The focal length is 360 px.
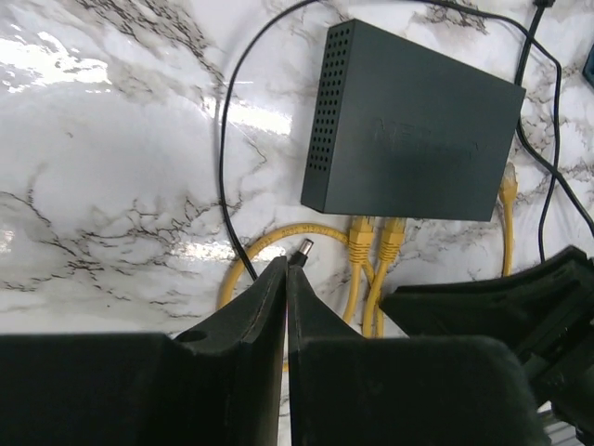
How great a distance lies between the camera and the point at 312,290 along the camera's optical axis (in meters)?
0.115

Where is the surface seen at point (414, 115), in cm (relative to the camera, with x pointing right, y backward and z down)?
(6.7, -21.1, -6.5)

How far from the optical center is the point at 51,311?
16.8cm

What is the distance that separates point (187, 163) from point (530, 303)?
0.196 meters

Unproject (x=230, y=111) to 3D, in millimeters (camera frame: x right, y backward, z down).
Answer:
(-35, -184, -59)

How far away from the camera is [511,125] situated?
260 millimetres

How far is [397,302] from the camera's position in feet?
0.823

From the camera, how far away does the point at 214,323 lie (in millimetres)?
85

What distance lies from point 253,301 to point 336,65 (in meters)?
0.142

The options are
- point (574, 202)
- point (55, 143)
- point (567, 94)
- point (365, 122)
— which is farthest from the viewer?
point (574, 202)

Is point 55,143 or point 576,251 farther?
point 576,251

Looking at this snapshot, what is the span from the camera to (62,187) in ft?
0.515

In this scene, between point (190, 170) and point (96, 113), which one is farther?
point (190, 170)

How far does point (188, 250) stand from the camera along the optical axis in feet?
0.633

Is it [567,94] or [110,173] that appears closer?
[110,173]

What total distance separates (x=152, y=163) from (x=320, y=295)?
13.5cm

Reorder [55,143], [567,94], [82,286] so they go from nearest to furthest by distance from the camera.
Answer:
[55,143] < [82,286] < [567,94]

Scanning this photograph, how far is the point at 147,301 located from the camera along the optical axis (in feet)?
0.621

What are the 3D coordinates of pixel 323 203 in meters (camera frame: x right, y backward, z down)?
(0.013, -0.198, -0.013)

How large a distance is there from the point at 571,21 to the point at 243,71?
297 millimetres

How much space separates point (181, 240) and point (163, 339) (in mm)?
161

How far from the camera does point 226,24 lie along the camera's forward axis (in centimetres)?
17.2

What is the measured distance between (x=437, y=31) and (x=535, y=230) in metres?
0.239
